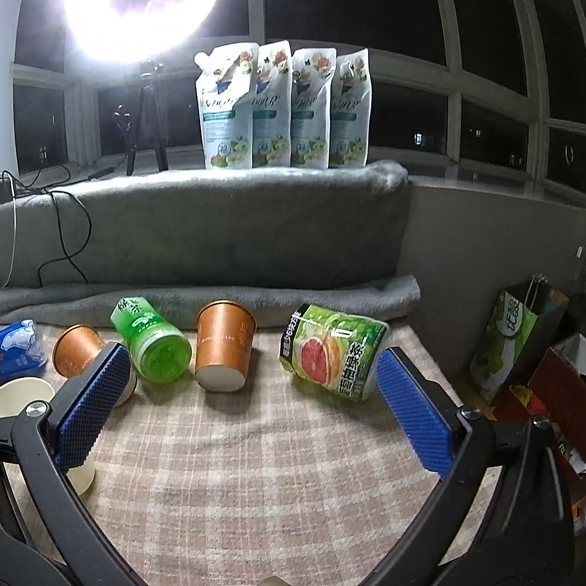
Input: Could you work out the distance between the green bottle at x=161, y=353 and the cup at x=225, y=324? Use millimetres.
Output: 75 millimeters.
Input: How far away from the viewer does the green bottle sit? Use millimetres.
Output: 291 millimeters.
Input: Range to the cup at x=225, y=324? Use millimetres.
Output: 308 millimeters.
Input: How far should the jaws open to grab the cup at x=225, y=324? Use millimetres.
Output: 57 millimeters.
